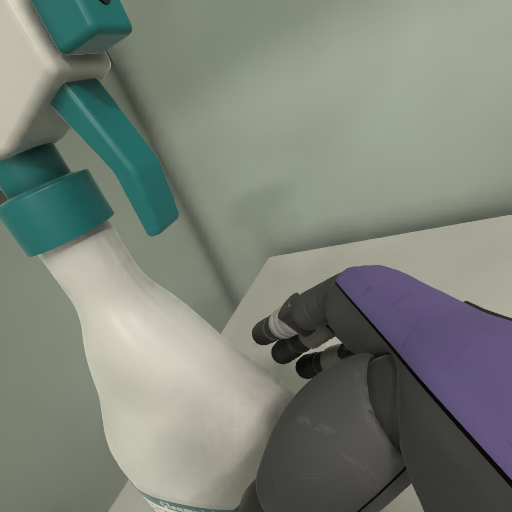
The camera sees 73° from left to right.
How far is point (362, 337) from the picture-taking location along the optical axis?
0.094 m

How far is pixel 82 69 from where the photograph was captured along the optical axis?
3.62 inches

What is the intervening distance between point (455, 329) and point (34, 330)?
408 mm

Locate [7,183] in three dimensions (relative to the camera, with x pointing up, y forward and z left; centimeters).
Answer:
(2.3, 11.0, 7.9)

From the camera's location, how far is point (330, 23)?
1.303 feet

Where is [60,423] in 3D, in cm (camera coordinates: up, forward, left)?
(-18.0, 37.4, 21.0)

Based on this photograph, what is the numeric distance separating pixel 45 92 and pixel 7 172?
0.034 meters

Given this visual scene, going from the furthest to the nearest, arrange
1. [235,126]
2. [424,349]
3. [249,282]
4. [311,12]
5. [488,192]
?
[249,282]
[235,126]
[488,192]
[311,12]
[424,349]

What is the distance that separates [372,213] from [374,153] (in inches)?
3.36

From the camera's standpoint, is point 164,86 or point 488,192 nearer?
point 488,192

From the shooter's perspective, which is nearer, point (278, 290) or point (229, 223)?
point (278, 290)

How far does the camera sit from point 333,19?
0.394 m

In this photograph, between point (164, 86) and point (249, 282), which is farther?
point (249, 282)

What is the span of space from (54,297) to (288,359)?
0.310m

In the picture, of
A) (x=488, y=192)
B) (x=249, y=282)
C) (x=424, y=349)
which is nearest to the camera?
(x=424, y=349)

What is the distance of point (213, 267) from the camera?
2.132 feet

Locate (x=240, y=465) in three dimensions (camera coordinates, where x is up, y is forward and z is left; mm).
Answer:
(-80, 132, 6)

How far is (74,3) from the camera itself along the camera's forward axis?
0.077 m

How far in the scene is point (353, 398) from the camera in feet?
0.247

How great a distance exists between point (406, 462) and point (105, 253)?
0.355 feet

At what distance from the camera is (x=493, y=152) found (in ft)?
1.329

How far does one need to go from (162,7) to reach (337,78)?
0.248m

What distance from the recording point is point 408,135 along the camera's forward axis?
0.428m
